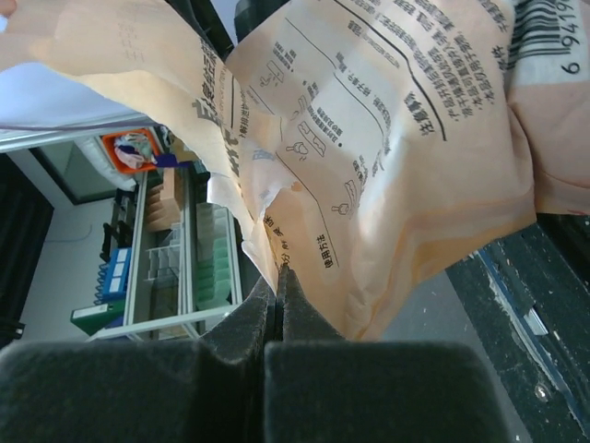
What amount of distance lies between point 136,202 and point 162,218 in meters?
0.351

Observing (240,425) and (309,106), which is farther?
(309,106)

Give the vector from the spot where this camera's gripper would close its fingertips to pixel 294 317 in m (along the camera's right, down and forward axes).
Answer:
(0.005, 0.004, -0.060)

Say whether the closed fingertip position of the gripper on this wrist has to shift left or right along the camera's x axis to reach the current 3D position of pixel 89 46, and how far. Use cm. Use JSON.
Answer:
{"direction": "left", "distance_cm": 6.0}

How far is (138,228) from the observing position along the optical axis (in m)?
2.480

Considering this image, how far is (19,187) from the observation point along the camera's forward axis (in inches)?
114.85

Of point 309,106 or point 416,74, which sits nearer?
point 416,74

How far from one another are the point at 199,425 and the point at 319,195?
0.410 feet

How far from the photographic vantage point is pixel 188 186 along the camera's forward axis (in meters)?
2.721

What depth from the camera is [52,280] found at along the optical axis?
2.654 meters

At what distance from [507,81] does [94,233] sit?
10.679 feet

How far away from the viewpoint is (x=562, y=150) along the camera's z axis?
0.130 metres

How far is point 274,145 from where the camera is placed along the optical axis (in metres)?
0.163

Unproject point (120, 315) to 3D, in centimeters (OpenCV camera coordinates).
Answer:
(-103.0, 53.2, 208.8)

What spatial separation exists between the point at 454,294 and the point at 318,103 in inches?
9.20

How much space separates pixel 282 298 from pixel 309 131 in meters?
0.090

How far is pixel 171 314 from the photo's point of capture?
2152 mm

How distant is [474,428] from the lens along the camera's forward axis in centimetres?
2.9

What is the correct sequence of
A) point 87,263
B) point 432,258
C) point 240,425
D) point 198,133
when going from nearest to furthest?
1. point 240,425
2. point 198,133
3. point 432,258
4. point 87,263

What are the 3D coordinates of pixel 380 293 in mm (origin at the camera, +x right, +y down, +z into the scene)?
(32, 27, 139)

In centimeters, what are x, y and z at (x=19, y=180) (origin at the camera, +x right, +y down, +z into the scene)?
(-228.5, -35.3, 294.2)

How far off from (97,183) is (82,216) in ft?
1.008

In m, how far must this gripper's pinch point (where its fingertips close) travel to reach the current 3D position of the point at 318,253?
0.016

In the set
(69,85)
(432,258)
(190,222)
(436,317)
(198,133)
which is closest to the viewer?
(198,133)

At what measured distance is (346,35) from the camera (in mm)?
158

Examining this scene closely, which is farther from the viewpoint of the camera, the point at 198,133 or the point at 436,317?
the point at 436,317

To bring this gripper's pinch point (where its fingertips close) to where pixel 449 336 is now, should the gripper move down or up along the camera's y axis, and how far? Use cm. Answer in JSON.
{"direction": "down", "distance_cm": 8.9}
